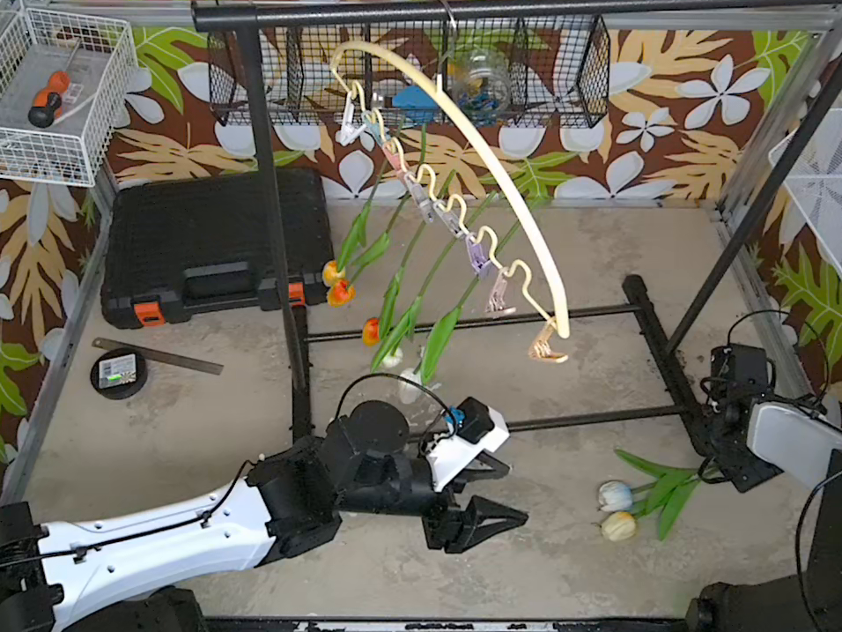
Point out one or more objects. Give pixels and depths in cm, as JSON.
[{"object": "round black digital scale", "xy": [117, 375], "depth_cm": 97.7}, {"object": "white wire basket", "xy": [37, 97], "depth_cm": 81.8}, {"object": "metal ruler", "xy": [173, 360], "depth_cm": 101.8}, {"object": "black plastic tool case", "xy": [184, 243], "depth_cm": 106.8}, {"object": "red black screwdriver", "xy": [45, 109], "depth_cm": 81.0}]
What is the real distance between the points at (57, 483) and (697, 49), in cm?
115.4
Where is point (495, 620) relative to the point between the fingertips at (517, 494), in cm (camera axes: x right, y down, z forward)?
-0.6, 19.3, 10.7
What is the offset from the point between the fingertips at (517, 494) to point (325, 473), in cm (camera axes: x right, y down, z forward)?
-19.4, -5.1, -9.4
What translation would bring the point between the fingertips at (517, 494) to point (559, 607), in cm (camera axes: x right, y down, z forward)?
7.6, 18.3, 11.9
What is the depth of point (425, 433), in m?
0.616
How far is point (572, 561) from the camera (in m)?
0.835
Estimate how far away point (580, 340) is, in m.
1.048
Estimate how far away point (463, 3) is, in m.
0.508
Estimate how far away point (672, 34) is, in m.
1.001
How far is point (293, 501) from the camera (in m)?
0.581
